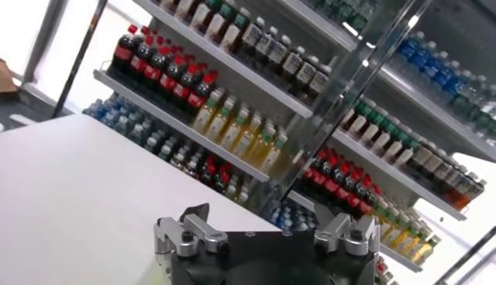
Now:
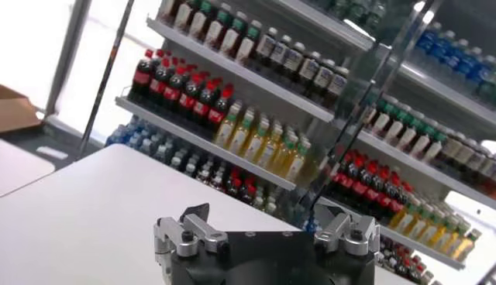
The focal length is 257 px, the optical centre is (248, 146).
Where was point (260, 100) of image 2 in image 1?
[242, 89]
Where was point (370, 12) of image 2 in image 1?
[357, 13]
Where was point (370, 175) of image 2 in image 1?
[343, 174]
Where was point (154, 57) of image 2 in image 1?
[138, 34]
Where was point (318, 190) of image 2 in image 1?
[289, 183]
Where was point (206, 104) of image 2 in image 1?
[187, 87]
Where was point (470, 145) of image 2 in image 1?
[440, 154]
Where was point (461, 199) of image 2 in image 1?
[428, 206]
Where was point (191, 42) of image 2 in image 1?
[176, 22]
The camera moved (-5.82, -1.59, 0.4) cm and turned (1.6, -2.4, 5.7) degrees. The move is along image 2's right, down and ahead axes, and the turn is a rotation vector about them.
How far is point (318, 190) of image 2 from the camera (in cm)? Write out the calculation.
In image 1: (289, 183)
Lens distortion: small
Without the rotation = (289, 183) rotated by (-1.6, 2.4, -5.7) degrees = (304, 186)
Disparity in x = 304 - 318 = -14 px
Pixels from centre = 304 - 248 = 56 px
Depth = (focal length * move right - pixels from centre * move ahead) / disparity = (257 * (-5.82) - 56 * 0.4) / (-14) = (-1495.74 - 22.4) / (-14) = -1518.14 / (-14) = 108.4 cm
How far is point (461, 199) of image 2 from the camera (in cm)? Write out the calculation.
In image 1: (428, 206)
Lens distortion: small
Without the rotation = (428, 206) rotated by (-1.6, 2.4, -5.7) degrees = (451, 196)
Disparity in x = 451 - 461 = -10 px
Pixels from centre = 451 - 248 = 203 px
Depth = (focal length * move right - pixels from centre * move ahead) / disparity = (257 * (-5.82) - 203 * 0.4) / (-10) = (-1495.74 - 81.2) / (-10) = -1576.94 / (-10) = 157.7 cm
